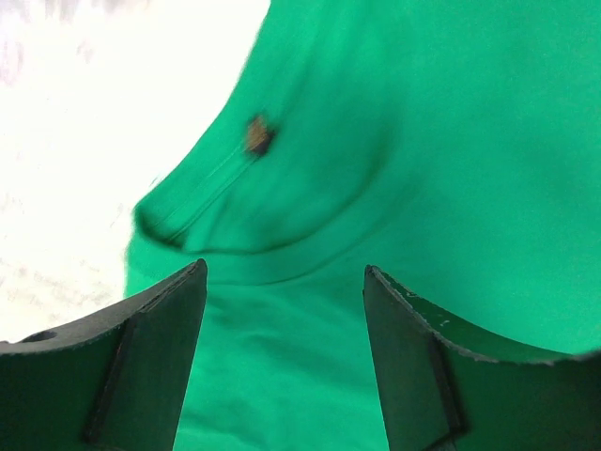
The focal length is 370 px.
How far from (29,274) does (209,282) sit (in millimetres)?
105

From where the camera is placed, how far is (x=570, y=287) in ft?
0.65

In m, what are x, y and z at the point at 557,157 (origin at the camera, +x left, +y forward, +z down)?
(-0.124, 0.174, -0.034)

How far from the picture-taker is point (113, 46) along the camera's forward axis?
6.43 inches

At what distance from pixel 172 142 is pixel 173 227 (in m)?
0.04

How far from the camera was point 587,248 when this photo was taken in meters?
0.19

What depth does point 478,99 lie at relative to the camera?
0.544ft

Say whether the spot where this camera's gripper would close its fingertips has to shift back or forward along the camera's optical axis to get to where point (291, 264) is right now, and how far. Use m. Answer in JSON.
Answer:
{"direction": "forward", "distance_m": 0.047}

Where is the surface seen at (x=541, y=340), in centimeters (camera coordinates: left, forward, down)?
(-14.0, 21.0, 6.5)

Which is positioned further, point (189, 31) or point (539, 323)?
point (539, 323)

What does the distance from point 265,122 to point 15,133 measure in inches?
4.87

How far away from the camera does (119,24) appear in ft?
0.53

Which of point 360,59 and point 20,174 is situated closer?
point 360,59

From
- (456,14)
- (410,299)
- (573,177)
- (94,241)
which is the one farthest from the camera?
(94,241)

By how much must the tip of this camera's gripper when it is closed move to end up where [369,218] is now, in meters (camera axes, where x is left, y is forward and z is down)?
(-0.041, 0.036, -0.022)

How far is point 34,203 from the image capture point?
19.1 centimetres

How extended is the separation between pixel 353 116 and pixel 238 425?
20.6 centimetres

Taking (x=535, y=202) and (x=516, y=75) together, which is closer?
(x=516, y=75)

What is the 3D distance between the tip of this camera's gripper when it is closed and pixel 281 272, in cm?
4.9

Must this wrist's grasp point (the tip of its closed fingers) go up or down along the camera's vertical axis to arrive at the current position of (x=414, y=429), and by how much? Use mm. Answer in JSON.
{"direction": "down", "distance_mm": 29}

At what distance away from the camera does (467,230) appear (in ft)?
0.62

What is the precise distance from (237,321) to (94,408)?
145 millimetres

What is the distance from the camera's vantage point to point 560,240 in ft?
0.62

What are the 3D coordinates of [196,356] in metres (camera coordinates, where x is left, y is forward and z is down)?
(0.062, 0.222, 0.078)

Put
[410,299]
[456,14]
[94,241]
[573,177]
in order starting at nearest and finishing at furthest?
[410,299] < [456,14] < [573,177] < [94,241]

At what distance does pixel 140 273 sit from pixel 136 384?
5.02 inches

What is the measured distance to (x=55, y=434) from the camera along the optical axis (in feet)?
0.21
